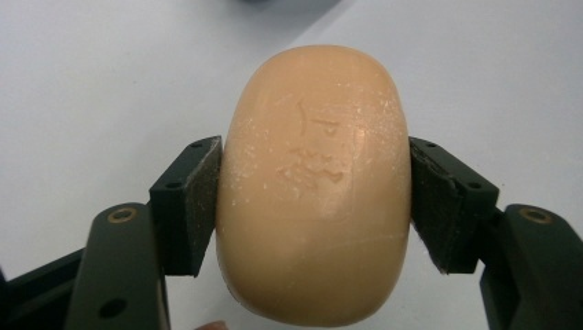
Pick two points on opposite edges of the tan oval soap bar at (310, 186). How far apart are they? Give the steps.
True size: about 5.4 cm
Edge pixels: (220, 186), (410, 186)
Apparent size = 410 - 220 = 190 px
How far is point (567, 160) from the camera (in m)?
0.199
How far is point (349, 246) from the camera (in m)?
0.073
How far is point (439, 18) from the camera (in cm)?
22.2
